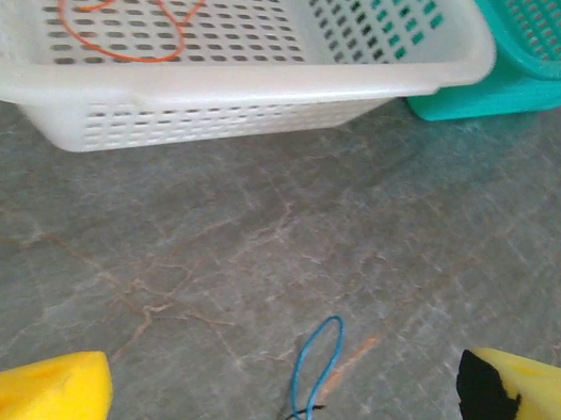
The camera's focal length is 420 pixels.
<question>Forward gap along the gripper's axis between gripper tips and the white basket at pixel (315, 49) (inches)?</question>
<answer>Close to 10.7 in.</answer>
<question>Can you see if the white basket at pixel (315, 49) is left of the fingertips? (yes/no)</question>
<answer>no</answer>
